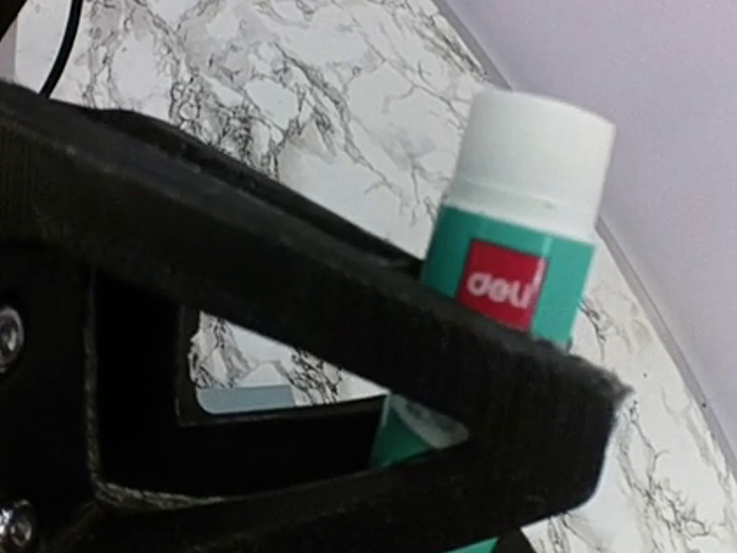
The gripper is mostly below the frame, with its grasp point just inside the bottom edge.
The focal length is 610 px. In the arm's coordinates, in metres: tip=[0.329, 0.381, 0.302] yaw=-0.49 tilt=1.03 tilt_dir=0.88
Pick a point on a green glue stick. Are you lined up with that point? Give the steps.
Green glue stick: at (510, 251)
Where the gripper would land if it went straight down: (364, 539)
Offset right in the picture ≈ -0.002 m
Offset up in the picture ≈ 0.026 m
Picture right, in the arm's axes = (cos(yaw), sin(yaw)) = (cos(-0.49), sin(-0.49)) = (0.882, -0.471)
Picture up, in the arm's axes = (-sin(yaw), cos(yaw)) = (0.471, 0.882)
Move = offset right × picture right + offset up × picture up = -0.002 × (0.882, -0.471) + 0.026 × (0.471, 0.882) = (0.010, 0.024) m
New position = tip + move = (0.329, 0.381) + (0.010, 0.024) = (0.339, 0.405) m
Length of the move = √(0.010² + 0.024²) = 0.026 m
Lined up (within 0.02 m)? 0.026 ≥ 0.02, so no
